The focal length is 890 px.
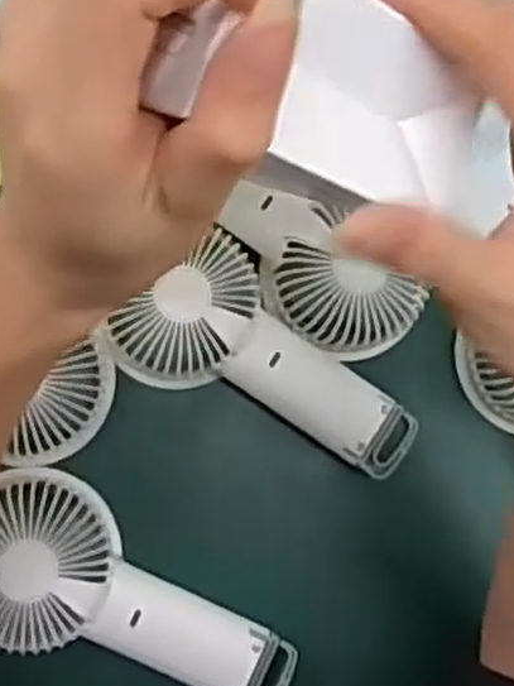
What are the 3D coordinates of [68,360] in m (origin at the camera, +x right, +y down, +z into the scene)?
(-0.095, 0.009, 0.443)

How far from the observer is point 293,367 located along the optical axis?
1.514ft

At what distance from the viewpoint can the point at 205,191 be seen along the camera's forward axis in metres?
0.216

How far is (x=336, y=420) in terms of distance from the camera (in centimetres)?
46.4

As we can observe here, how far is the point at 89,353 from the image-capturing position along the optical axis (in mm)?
451

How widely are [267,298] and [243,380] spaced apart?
0.164ft

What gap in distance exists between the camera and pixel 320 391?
463 millimetres

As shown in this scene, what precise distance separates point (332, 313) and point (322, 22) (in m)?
0.263

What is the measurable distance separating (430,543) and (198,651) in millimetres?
162

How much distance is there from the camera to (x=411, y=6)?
0.757ft

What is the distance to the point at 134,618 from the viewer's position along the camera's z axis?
0.433 m

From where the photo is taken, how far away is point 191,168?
0.209m

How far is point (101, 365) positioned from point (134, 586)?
111 mm

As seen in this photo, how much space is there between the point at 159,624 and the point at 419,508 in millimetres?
176

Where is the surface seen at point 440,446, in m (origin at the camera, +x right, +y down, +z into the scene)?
(0.104, 0.059, 0.527)

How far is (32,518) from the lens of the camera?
426 mm

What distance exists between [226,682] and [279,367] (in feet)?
0.514

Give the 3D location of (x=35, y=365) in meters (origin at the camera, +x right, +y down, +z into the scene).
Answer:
(-0.075, 0.008, 0.296)
